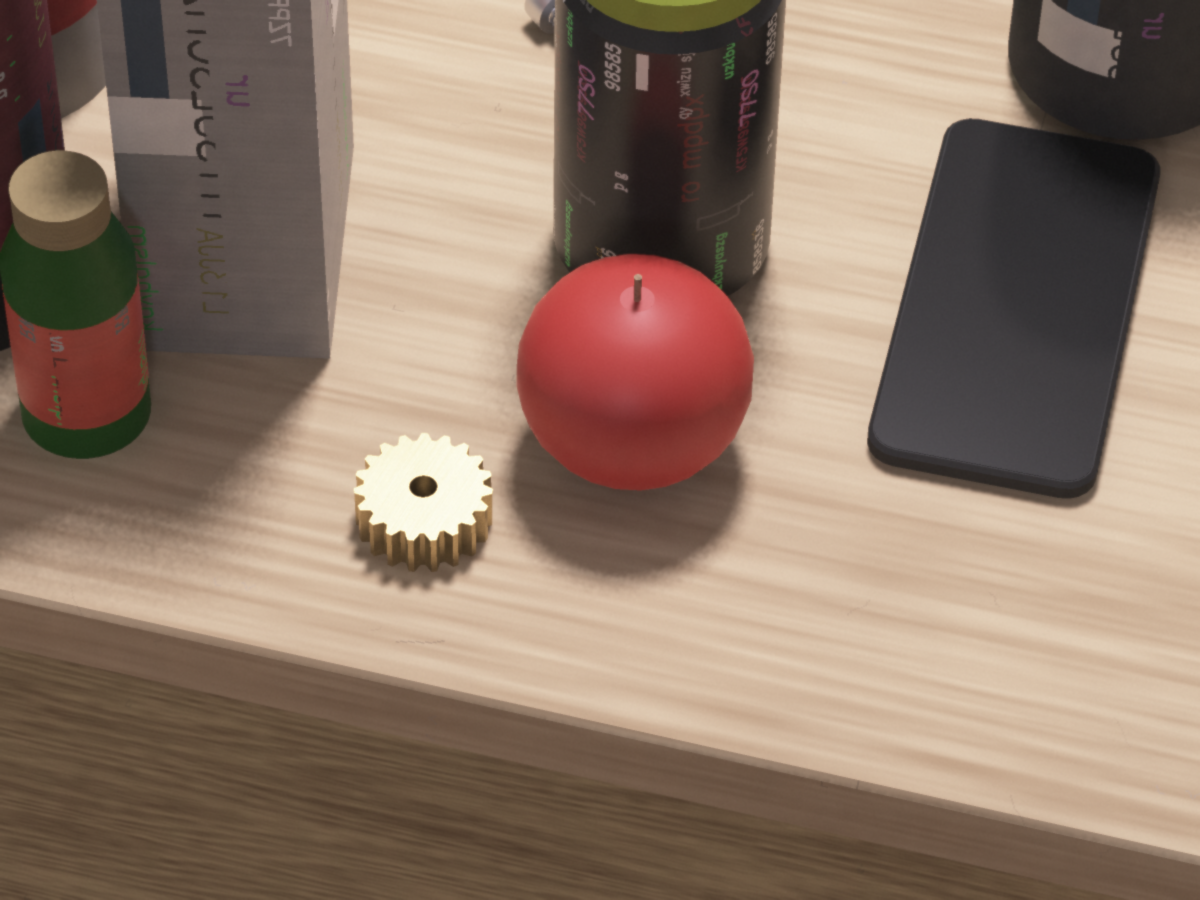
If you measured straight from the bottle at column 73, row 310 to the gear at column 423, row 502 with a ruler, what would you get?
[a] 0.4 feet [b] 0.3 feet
a
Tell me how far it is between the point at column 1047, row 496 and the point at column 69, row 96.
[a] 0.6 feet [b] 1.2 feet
b
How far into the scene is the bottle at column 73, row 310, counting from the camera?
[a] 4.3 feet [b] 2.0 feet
a
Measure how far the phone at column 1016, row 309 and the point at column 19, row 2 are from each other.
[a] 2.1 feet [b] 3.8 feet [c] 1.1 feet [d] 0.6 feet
c
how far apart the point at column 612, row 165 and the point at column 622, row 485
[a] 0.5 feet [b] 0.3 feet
b
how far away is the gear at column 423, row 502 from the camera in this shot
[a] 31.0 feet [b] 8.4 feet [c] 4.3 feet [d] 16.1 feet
c
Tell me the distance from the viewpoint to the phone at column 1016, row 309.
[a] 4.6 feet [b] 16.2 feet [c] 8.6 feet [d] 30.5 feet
a
